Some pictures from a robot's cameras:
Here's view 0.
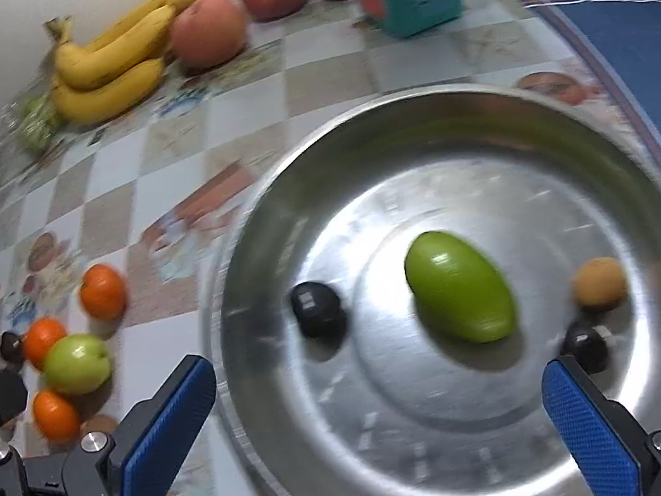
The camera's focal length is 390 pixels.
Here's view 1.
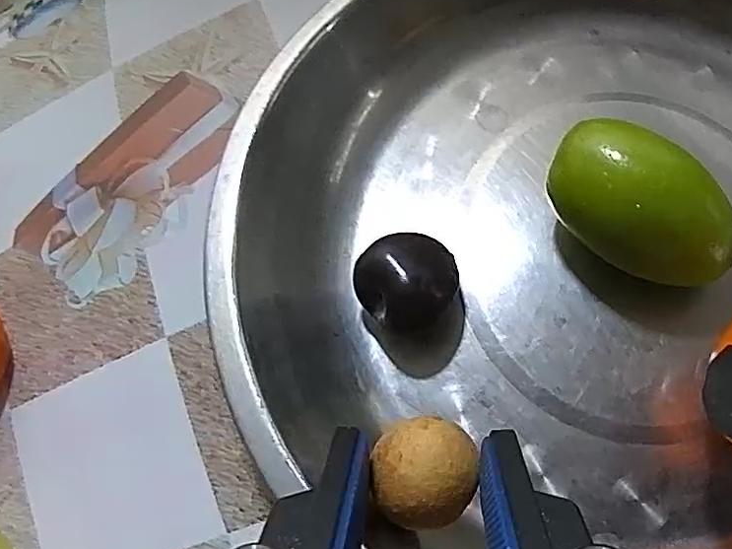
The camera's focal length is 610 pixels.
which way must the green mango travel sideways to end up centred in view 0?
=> left
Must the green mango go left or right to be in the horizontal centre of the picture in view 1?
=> left
